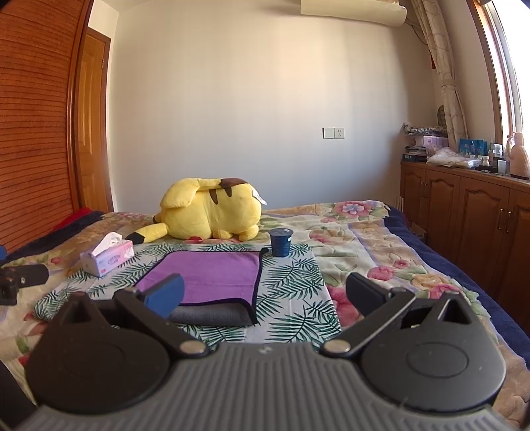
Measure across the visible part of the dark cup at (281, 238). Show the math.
Actual size ≈ 7.9 cm
Endpoints: (281, 228), (281, 257)
Size in pixels = 257 - 228 = 29 px
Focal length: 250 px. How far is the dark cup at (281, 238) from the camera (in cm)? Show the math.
Distance from the camera = focal length × actual size / size in pixels = 250 × 7.9 / 29 = 68.1 cm
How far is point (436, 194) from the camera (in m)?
1.264
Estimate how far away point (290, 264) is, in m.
0.611
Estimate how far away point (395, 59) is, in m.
1.498
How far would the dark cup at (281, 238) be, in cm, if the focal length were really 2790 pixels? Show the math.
Distance from the camera = focal length × actual size / size in pixels = 2790 × 7.9 / 29 = 760.0 cm
